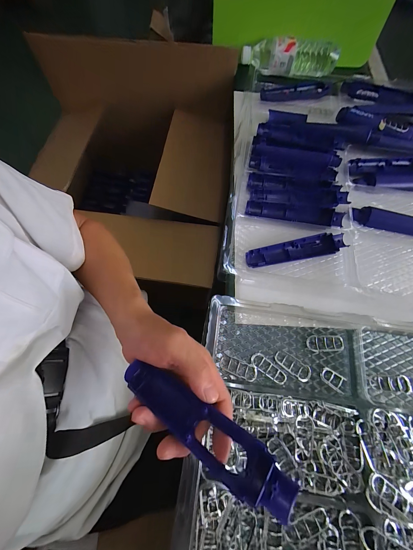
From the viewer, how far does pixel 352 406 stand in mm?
289

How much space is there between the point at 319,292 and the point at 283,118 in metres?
0.400

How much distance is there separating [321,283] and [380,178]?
0.851 feet

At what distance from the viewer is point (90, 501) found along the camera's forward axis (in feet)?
1.010

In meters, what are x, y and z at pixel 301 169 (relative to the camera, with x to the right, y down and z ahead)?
(0.181, -0.201, 0.430)

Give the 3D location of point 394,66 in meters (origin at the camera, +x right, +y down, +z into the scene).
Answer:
(0.440, -0.489, 0.533)

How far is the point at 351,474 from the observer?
0.881 feet

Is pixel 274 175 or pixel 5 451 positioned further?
pixel 274 175

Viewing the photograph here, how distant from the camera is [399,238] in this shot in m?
0.406

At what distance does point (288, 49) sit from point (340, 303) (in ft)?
2.015

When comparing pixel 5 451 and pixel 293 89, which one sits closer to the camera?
pixel 5 451

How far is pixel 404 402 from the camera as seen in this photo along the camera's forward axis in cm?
31.0

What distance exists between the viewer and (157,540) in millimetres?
565

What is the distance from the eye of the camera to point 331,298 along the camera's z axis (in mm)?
367

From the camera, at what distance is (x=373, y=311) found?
0.353 metres

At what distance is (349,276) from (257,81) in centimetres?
54.0

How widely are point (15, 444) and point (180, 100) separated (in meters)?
0.951

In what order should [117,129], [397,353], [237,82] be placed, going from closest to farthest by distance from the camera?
[397,353], [237,82], [117,129]

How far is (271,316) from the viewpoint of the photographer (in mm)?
343

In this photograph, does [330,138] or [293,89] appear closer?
[330,138]

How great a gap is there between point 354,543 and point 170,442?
0.257 m

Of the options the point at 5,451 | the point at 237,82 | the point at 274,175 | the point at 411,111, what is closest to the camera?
the point at 5,451

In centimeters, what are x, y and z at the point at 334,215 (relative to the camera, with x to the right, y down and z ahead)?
(22.4, -10.3, 39.7)
